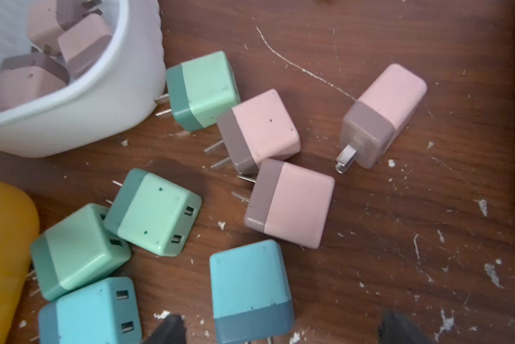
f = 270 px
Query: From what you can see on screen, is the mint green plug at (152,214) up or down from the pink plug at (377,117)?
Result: Down
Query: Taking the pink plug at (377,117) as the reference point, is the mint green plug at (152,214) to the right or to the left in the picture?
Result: Left
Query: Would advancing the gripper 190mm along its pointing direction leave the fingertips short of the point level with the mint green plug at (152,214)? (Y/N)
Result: N
